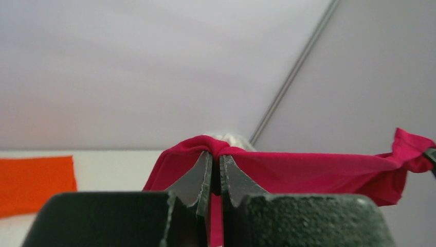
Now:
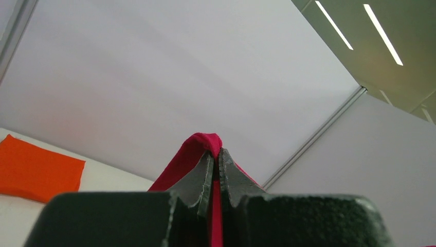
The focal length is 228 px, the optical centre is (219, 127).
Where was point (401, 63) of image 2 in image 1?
out of view
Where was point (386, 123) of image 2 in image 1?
[383, 16]
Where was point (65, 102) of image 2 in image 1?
[16, 103]
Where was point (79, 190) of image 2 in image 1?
[77, 187]
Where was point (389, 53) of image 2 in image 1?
out of view
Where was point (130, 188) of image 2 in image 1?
[130, 166]
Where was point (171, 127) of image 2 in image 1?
[149, 92]
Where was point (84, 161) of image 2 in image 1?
[70, 156]
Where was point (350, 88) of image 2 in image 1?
out of view
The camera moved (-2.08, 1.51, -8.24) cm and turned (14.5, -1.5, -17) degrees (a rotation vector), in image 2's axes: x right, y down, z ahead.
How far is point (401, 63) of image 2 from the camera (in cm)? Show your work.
Match in image 1: out of view, so can't triangulate
Estimated depth ≈ 220.8 cm
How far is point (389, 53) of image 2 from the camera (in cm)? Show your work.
Match in image 1: out of view, so can't triangulate
Estimated depth ≈ 222.5 cm
